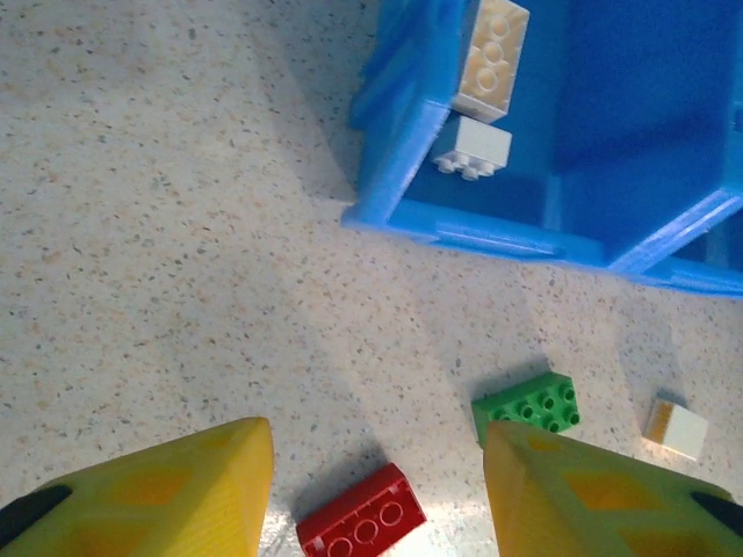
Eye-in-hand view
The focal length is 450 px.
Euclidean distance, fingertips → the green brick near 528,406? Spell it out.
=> Twenty centimetres
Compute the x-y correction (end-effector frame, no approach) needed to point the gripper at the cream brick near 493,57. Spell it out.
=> Six centimetres to the right; seven centimetres up
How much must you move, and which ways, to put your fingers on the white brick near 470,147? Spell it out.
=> Five centimetres to the right; three centimetres up; eighteen centimetres forward
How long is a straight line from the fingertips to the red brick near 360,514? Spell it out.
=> Seventeen centimetres
